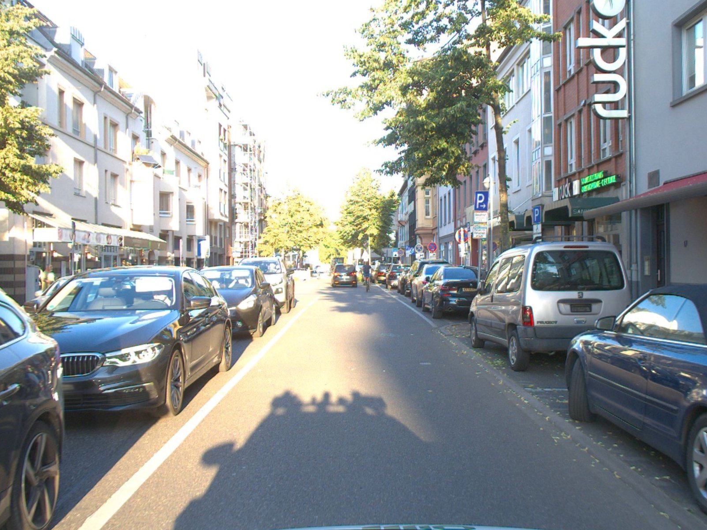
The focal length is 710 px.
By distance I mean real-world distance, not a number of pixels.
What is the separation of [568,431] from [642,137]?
38.6ft

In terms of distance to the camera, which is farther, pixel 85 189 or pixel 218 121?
pixel 218 121

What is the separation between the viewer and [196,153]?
61379 millimetres

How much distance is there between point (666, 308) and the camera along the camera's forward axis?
5.59 m

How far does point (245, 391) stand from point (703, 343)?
214 inches

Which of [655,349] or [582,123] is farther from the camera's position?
[582,123]

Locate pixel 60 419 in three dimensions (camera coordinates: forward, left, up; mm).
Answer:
(4147, 1671, -843)

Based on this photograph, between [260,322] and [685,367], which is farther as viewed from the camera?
[260,322]

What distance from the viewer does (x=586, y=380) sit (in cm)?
671

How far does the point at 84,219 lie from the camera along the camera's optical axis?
1387 inches

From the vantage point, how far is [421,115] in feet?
53.3

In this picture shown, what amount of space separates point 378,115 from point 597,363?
11.0 metres

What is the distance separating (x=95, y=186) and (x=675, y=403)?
3560cm

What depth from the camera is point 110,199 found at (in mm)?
39069

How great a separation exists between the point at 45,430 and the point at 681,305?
449cm

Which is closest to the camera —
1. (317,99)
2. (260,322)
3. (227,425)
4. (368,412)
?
(227,425)

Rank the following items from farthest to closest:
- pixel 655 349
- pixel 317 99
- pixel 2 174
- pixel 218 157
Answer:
1. pixel 218 157
2. pixel 2 174
3. pixel 317 99
4. pixel 655 349

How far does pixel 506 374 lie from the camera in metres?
9.84

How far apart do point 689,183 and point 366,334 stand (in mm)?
7100

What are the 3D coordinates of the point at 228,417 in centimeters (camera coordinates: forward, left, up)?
(713, 124, -144)

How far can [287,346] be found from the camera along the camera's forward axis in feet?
43.1

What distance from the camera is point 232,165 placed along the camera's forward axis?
7861 cm

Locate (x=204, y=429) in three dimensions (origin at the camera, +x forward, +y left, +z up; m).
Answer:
(6.70, 1.38, -1.46)
